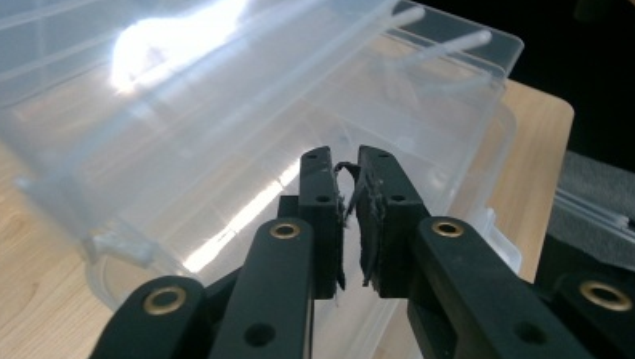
What's the z-distance of point (432,276) from the camera? 2.7 inches, roughly.
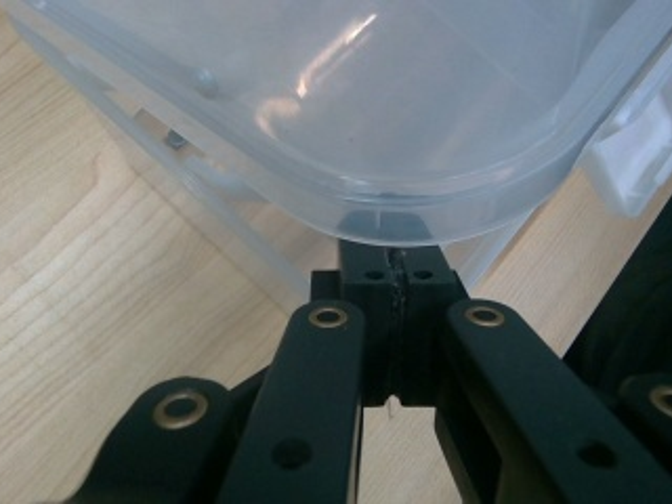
What's the z-distance of point (389,332) from the camera? 3.5 inches, roughly.
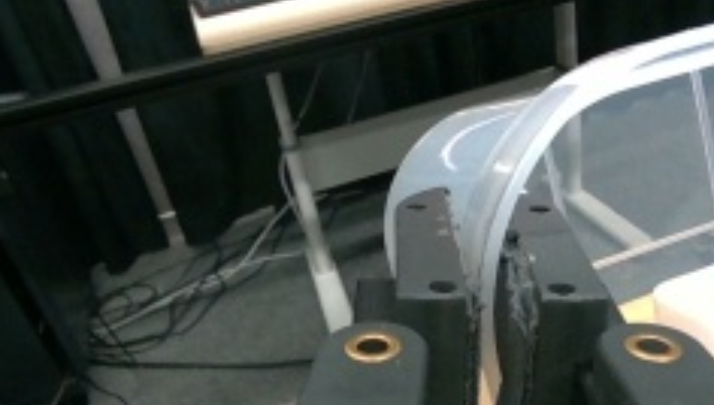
What's the z-distance of point (161,22) from the camera? 69.7 inches, roughly.
